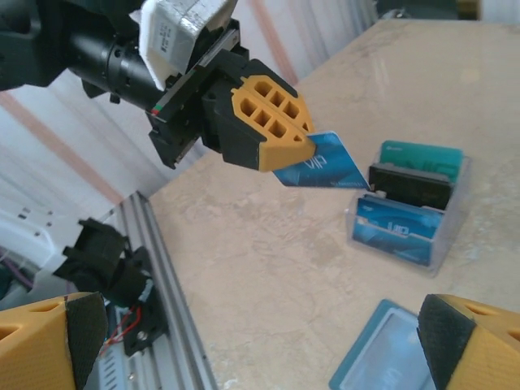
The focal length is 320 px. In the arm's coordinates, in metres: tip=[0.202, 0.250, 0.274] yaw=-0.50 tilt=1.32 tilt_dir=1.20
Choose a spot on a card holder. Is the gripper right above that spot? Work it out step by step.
Card holder: pixel (379, 357)
Spot straight below the gripper: below the picture
Error right in the picture ≈ 0.001 m
Error up in the picture ≈ 0.071 m
Picture right, in the arm's axes = (cos(yaw), sin(yaw)) = (cos(-0.50), sin(-0.50)) = (0.878, -0.479)
Picture up, in the arm's axes = (-sin(yaw), cos(yaw)) = (0.479, 0.878)
Move = error right × picture right + error up × picture up = 0.001 × (0.878, -0.479) + 0.071 × (0.479, 0.878) = (0.035, 0.062) m
Goal = tip + move = (0.202, 0.250) + (0.035, 0.062) = (0.237, 0.312) m
Length of the move = √(0.035² + 0.062²) = 0.071 m
Lined up (within 0.02 m)? 0.071 ≥ 0.02, so no
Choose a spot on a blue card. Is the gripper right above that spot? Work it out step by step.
Blue card: pixel (324, 167)
Spot straight below the gripper: below the picture
Error right in the picture ≈ 0.017 m
Error up in the picture ≈ 0.131 m
Picture right, in the arm's axes = (cos(yaw), sin(yaw)) = (cos(-0.50), sin(-0.50)) = (0.878, -0.479)
Picture up, in the arm's axes = (-sin(yaw), cos(yaw)) = (0.479, 0.878)
Move = error right × picture right + error up × picture up = 0.017 × (0.878, -0.479) + 0.131 × (0.479, 0.878) = (0.078, 0.107) m
Goal = tip + move = (0.202, 0.250) + (0.078, 0.107) = (0.280, 0.357) m
Length of the move = √(0.078² + 0.107²) = 0.132 m
Lined up (within 0.02 m)? 0.132 ≥ 0.02, so no
